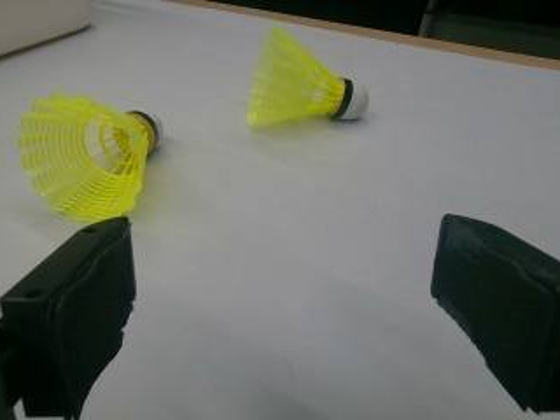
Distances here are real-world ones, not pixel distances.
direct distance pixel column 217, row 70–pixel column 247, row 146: 12.6 centimetres.
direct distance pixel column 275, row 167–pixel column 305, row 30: 27.1 centimetres.
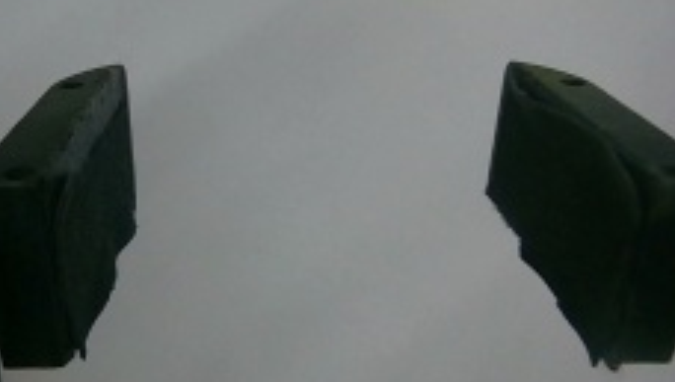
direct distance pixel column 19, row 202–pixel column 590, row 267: 7.2 centimetres.
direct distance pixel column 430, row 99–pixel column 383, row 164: 3.2 centimetres.
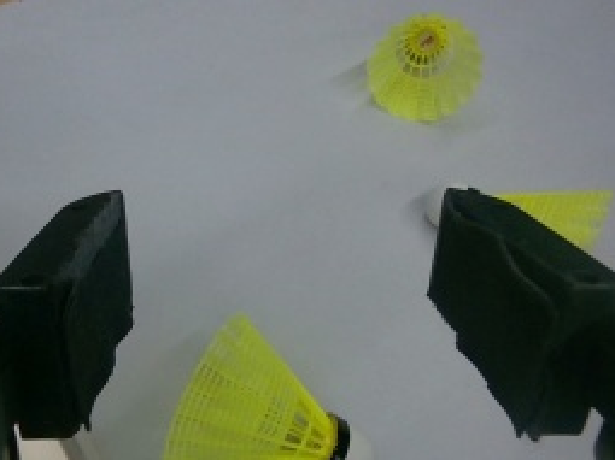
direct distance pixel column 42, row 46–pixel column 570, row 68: 37.0 centimetres.
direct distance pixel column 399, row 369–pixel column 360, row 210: 9.2 centimetres.
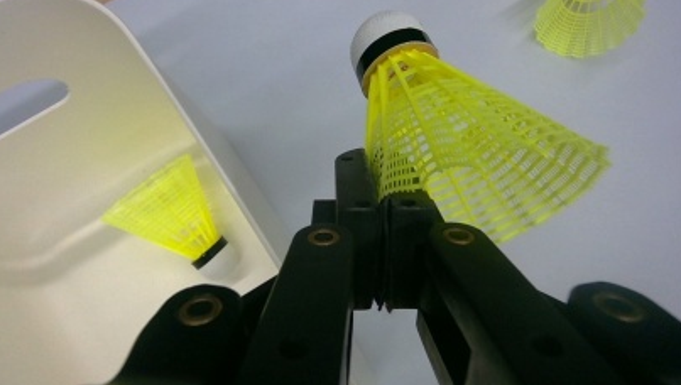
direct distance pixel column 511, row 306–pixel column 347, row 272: 2.8 centimetres.
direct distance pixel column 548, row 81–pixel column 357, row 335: 24.6 centimetres.
